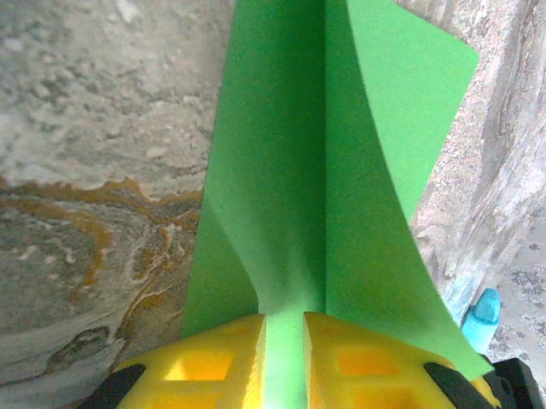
Compared with pixel (330, 305), is pixel (334, 65) farther from the camera?
Answer: nope
Pixel (161, 210) — depth, in cm?
Answer: 5.7
What's the camera's distance to the paper plane at (281, 170), in cm?
Answer: 7.2
